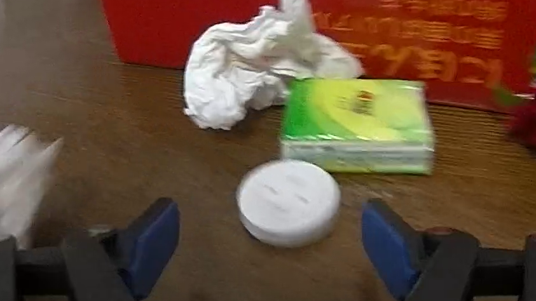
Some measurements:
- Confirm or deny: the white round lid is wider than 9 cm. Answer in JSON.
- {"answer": false}
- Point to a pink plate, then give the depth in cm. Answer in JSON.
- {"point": null, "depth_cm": null}
